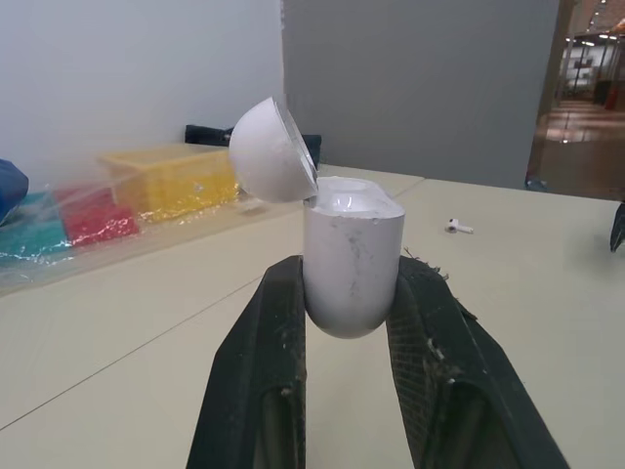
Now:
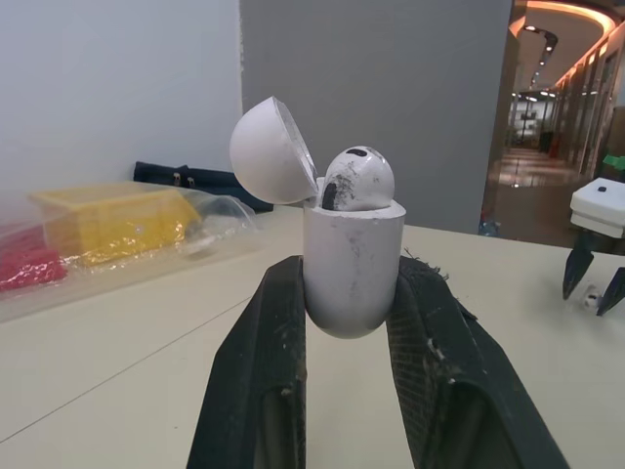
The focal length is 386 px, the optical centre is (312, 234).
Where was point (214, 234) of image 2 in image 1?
hidden
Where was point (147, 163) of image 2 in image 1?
[198, 126]
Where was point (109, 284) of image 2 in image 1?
[182, 237]
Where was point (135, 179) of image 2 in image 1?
[187, 141]
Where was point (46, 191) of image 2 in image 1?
[114, 153]
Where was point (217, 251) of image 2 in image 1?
[272, 207]
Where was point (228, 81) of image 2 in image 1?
[270, 40]
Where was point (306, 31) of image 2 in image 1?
out of view
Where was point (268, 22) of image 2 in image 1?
out of view
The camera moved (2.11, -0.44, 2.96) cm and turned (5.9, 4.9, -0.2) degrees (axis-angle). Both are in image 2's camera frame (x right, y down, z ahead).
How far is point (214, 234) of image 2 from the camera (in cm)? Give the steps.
Match in image 1: hidden, so can't triangulate
Depth: about 51.4 cm
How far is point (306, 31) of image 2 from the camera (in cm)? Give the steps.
Match in image 1: out of view, so can't triangulate
Depth: about 81.9 cm
